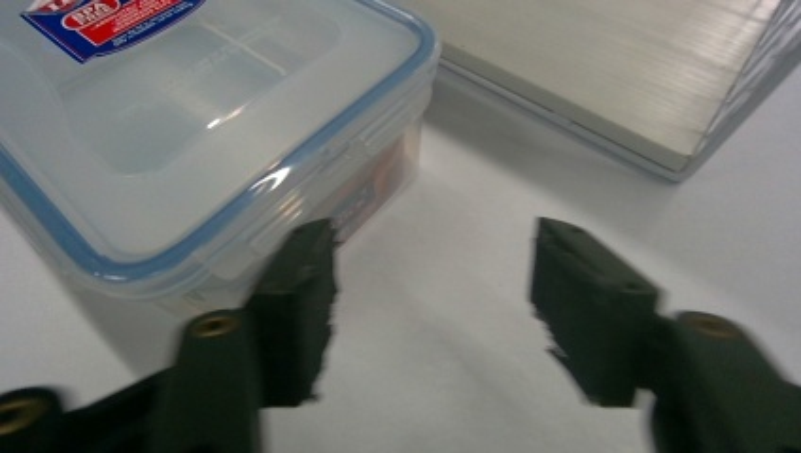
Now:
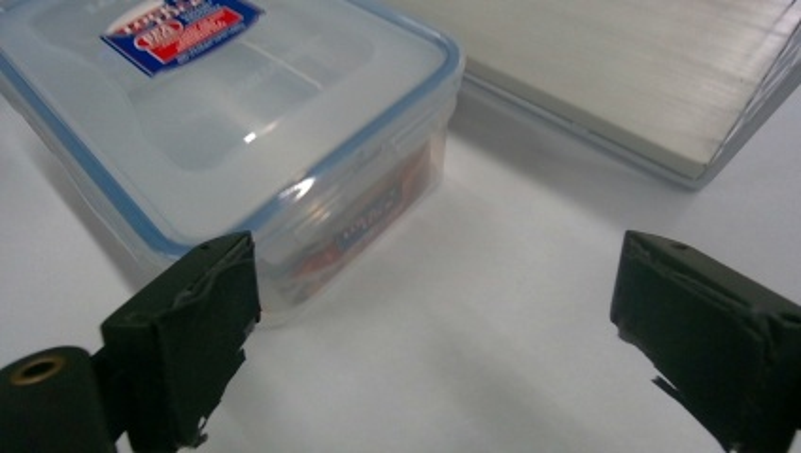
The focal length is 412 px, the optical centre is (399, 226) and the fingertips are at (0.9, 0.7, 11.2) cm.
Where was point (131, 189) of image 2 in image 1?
[58, 198]
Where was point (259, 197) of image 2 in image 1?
[211, 203]
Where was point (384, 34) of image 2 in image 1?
[352, 16]
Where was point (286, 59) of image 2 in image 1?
[244, 41]
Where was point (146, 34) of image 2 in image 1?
[76, 12]
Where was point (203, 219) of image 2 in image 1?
[145, 232]
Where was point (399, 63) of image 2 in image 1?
[370, 47]
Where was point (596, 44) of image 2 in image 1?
[576, 29]
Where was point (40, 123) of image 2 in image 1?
out of view
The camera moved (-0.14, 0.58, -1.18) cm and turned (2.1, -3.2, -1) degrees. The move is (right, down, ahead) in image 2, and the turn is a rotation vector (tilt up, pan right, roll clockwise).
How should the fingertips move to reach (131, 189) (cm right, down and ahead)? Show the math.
Same point in image 1: (58, 198)
Lens distortion: small
With the camera's turn undone = (58, 198) rotated by (-2.1, 3.2, 1) degrees = (96, 209)
Parallax in x = 96 − 131 = -35 px
Pixels from centre = 96 − 399 = -303 px
Depth = (focal length × move right − pixels from centre × move ahead) ÷ parallax = (412 × (-0.14) − (-303) × (-1.18)) ÷ (-35) = (-57.68 − 357.54) ÷ (-35) = -415.22 ÷ (-35) = 11.9 cm
Right of the camera = (x − centre x) × depth ÷ focal length = (131 − 399) × 11.9 ÷ 412 = -7.7 cm
Down from the camera = (y − centre y) × depth ÷ focal length = (189 − 226) × 11.9 ÷ 412 = -1.1 cm
From the fingertips = (right, down, depth) − fingertips = (-7.7, -1.1, 11.9) − (0.9, 0.7, 11.2) = (-8.6, -1.8, 0.7) cm
Between the fingers? no
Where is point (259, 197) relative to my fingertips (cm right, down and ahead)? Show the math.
Same point in image 1: (211, 203)
Lens distortion: small
With the camera's turn undone = (211, 203) rotated by (-2.1, 3.2, 1) degrees = (239, 215)
Parallax in x = 239 − 259 = -20 px
Pixels from centre = 239 − 399 = -160 px
Depth = (focal length × move right − pixels from centre × move ahead) ÷ parallax = (412 × (-0.14) − (-160) × (-1.18)) ÷ (-20) = (-57.68 − 188.8) ÷ (-20) = -246.48 ÷ (-20) = 12.3 cm
Right of the camera = (x − centre x) × depth ÷ focal length = (259 − 399) × 12.3 ÷ 412 = -4.2 cm
Down from the camera = (y − centre y) × depth ÷ focal length = (197 − 226) × 12.3 ÷ 412 = -0.9 cm
From the fingertips = (right, down, depth) − fingertips = (-4.2, -0.9, 12.3) − (0.9, 0.7, 11.2) = (-5.1, -1.6, 1.1) cm
Between the fingers? no
